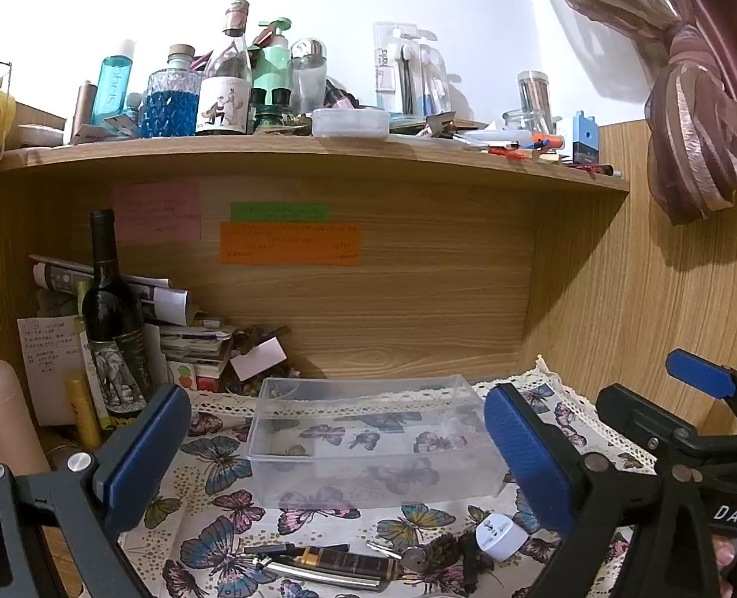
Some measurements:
Prompt: How do the spot at (389,405) and the spot at (393,444) compare, which is closer to the camera?
Response: The spot at (393,444).

Prompt: Need the closer of the spot at (82,439) and the spot at (171,272) to the camera.
Response: The spot at (82,439).

Prompt: How far from the camera would you say the spot at (81,124) is? Report lengths in cm.
Response: 24.5 centimetres.

Prompt: what depth is the spot at (367,82) at
Report lengths in cm.
Response: 48.0 centimetres.

Prompt: Quick one: depth of the spot at (314,148)? Report lengths in cm.
Response: 27.4 centimetres.

Prompt: dist the spot at (171,272) to the spot at (82,439)? Report lengths in cm.
Response: 28.0 centimetres.

Prompt: What distance separates the spot at (393,444) from the spot at (314,148)? Report lengths in cm.
Response: 35.2 centimetres.

